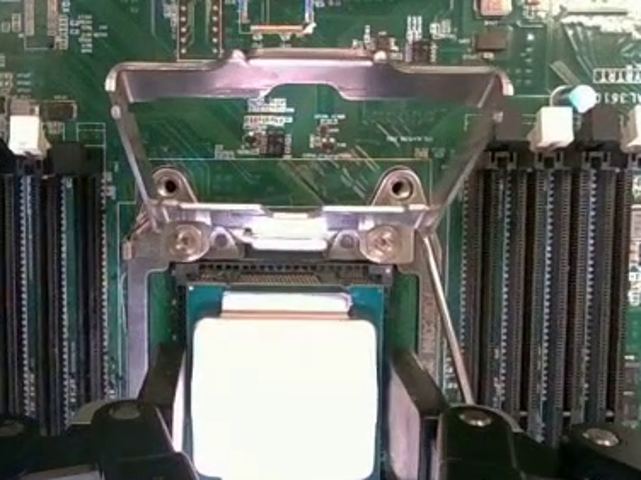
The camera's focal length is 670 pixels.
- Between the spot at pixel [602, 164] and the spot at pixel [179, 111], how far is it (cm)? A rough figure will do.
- 10cm
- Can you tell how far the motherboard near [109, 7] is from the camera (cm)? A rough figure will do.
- 15cm
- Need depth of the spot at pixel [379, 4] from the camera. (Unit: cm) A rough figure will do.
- 16cm
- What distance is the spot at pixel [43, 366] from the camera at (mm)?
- 163mm
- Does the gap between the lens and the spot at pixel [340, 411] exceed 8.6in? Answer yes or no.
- no
